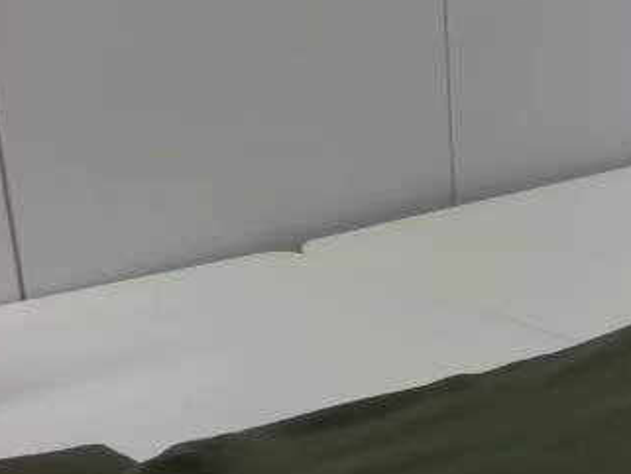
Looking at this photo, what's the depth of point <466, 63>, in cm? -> Approx. 104.8 cm
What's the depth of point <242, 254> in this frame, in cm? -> Approx. 96.0 cm
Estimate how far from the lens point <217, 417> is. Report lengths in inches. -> Approx. 24.0 in
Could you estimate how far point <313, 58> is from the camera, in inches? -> Approx. 38.0 in
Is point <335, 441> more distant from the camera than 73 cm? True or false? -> False
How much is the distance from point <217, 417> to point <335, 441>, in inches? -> Approx. 3.1 in
